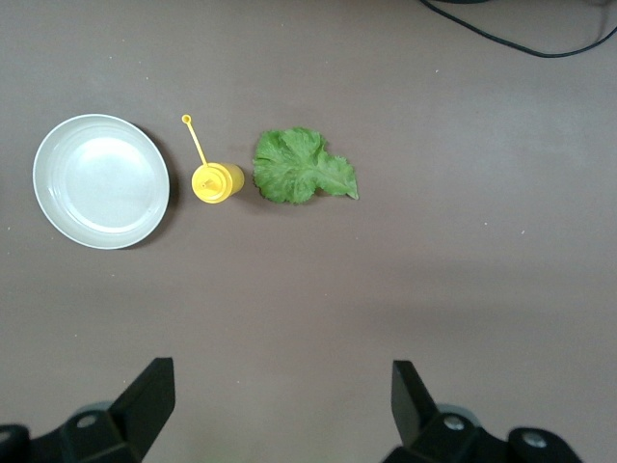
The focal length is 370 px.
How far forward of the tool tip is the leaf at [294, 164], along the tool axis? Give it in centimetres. 41.8
